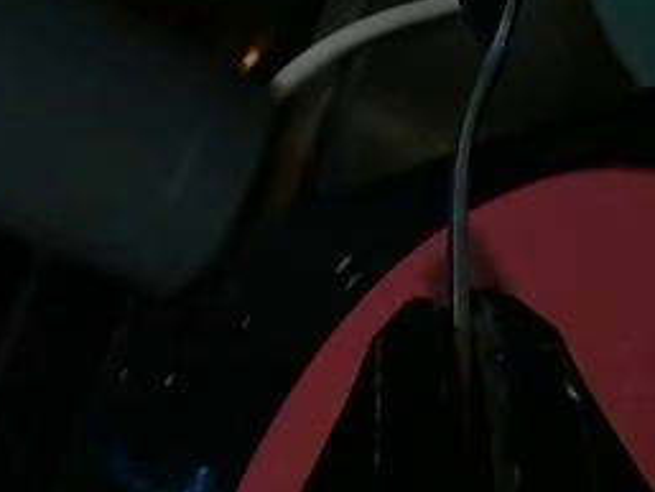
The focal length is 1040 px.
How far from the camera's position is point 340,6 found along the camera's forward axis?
0.507 metres

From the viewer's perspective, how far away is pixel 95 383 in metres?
0.520

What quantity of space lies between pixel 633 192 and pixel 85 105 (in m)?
0.266

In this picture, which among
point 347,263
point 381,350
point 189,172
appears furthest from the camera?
point 189,172

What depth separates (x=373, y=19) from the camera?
44.2cm

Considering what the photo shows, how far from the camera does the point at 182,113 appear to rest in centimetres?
41.3

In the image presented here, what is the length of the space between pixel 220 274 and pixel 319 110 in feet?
0.314

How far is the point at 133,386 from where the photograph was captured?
0.468m

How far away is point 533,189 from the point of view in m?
0.198

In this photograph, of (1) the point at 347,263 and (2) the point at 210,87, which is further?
(2) the point at 210,87

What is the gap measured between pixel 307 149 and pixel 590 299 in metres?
0.305

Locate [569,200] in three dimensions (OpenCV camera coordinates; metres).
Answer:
(0.045, -0.009, 0.190)

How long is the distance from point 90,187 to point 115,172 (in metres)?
0.011

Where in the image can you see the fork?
(462, 187)

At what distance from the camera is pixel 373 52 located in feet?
1.553

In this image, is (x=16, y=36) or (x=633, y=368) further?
(x=16, y=36)

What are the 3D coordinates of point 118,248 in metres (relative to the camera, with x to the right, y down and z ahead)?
(-0.084, 0.001, 0.421)

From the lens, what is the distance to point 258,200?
456mm
